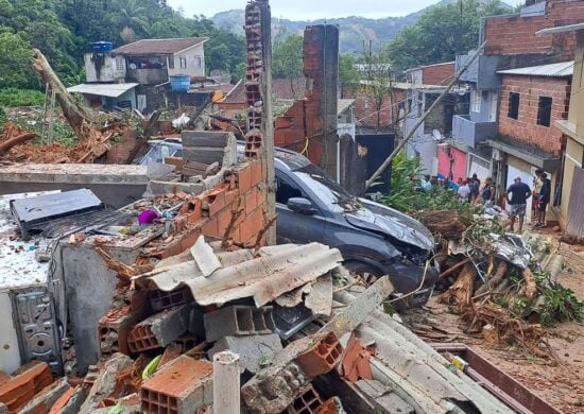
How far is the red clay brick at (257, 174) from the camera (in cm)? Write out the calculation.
Edges: (256, 160), (256, 184)
Actual size ~ 26.4 cm
Size in the image = 184 - 160 = 24 px
Focal length ~ 590 px
Distance from the camera = focal length * actual size / size in the image = 590 * 26.4 / 24 = 649.0 cm
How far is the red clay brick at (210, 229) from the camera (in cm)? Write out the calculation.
Edges: (209, 219), (209, 237)
Actual size ~ 14.7 cm
Size in the image = 237 - 219 = 18 px
Distance from the camera = focal length * actual size / size in the image = 590 * 14.7 / 18 = 481.8 cm
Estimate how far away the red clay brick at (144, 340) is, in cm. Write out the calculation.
Edges: (128, 346), (160, 346)
Actual size ~ 19.5 cm
Size in the image = 160 - 128 = 32 px
Distance from the camera = focal length * actual size / size in the image = 590 * 19.5 / 32 = 359.5 cm
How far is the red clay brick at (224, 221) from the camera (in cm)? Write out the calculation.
Edges: (229, 209), (219, 237)
Actual size ~ 26.4 cm
Size in the image = sqrt((229 - 219)**2 + (237 - 209)**2) = 30 px
Distance from the camera = focal length * actual size / size in the image = 590 * 26.4 / 30 = 519.2 cm
